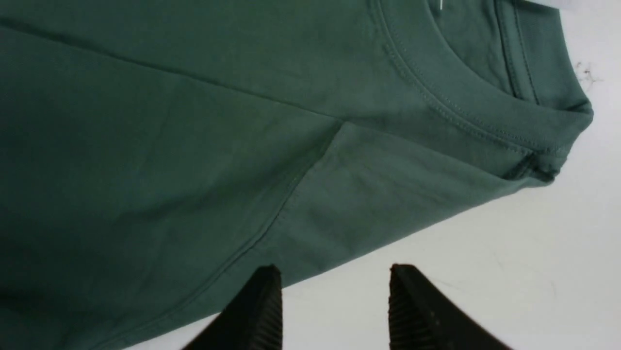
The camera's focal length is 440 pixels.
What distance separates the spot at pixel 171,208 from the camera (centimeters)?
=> about 25.7 centimeters
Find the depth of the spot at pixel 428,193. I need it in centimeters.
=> about 23.4 centimeters
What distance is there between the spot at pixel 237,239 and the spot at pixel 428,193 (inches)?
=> about 4.4 inches
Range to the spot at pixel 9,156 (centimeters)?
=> about 25.9 centimeters
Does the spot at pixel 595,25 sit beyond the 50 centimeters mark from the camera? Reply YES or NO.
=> NO
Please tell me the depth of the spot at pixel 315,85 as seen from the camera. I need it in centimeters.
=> about 23.6 centimeters
